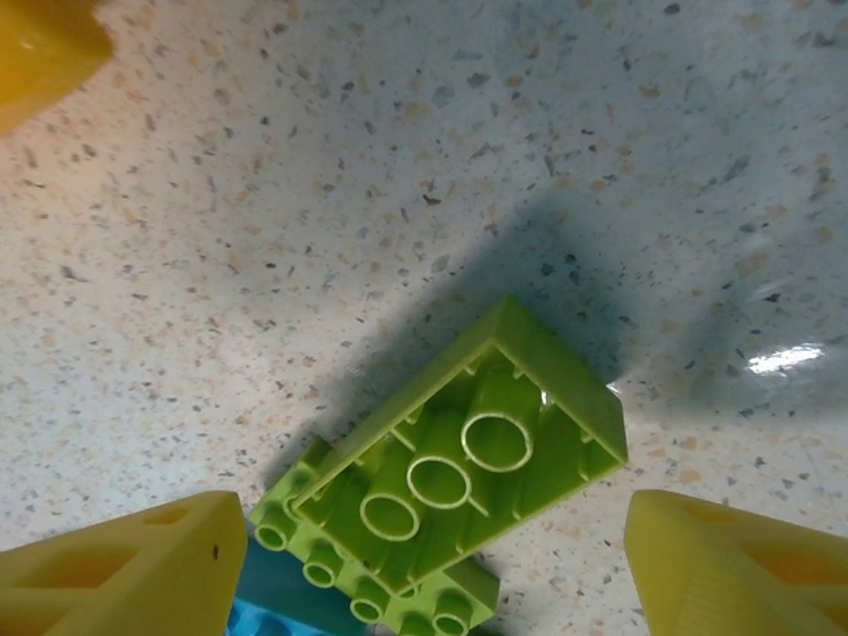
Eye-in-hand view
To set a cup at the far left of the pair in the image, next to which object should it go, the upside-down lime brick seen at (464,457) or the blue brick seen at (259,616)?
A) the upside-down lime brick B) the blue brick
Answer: B)
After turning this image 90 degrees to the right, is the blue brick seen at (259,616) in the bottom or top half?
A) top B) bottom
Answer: A)
